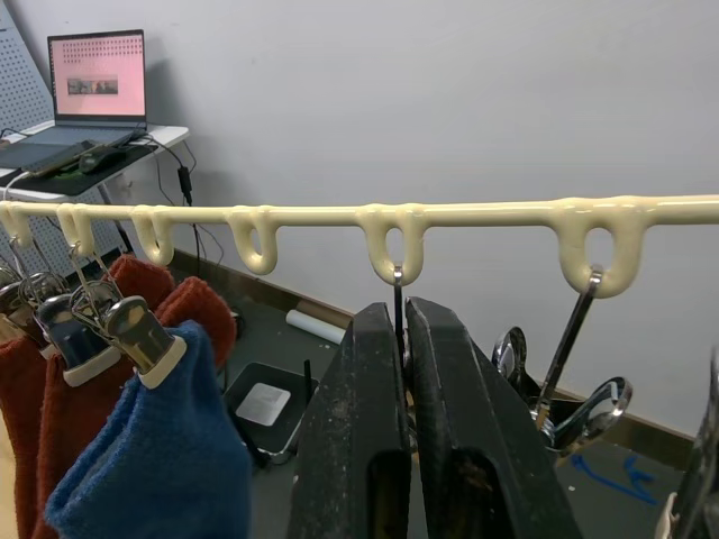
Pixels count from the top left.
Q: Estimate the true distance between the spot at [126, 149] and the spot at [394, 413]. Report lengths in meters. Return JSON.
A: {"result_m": 1.121}
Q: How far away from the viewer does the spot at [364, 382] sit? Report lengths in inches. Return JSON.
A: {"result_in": 2.7}
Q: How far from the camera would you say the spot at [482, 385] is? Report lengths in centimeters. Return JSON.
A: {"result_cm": 6.9}
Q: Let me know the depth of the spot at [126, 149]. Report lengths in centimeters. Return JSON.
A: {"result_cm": 99.9}
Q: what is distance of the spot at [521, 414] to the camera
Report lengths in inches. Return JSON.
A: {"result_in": 2.6}
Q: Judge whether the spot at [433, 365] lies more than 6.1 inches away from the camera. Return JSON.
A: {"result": false}
